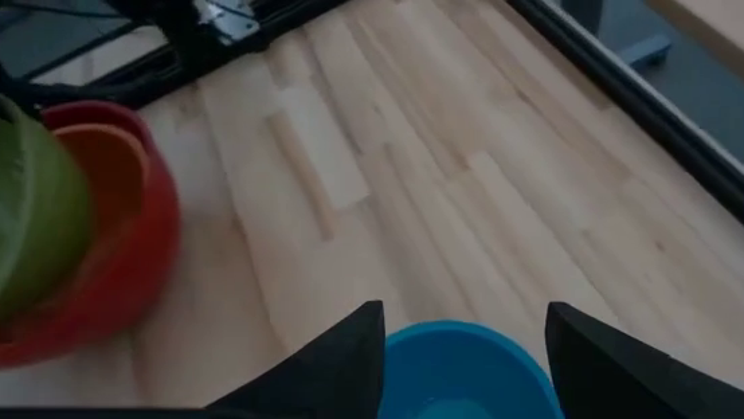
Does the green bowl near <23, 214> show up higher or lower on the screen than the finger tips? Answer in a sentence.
The green bowl near <23, 214> is higher in the image.
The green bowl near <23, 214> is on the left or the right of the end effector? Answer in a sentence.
Measured against the claw, the green bowl near <23, 214> lies left.
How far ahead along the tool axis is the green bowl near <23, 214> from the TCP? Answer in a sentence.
The forward distance from the fingertips along the approach axis to the green bowl near <23, 214> is 20.0 cm.
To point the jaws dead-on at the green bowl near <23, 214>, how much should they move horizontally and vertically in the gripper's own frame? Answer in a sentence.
In gripper coordinates, pointing the fingers straight at the green bowl near <23, 214> calls for a shift of 29.8 cm left and 3.3 cm down.
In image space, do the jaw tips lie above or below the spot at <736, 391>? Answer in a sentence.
The jaw tips appear above the spot at <736, 391> in the image.
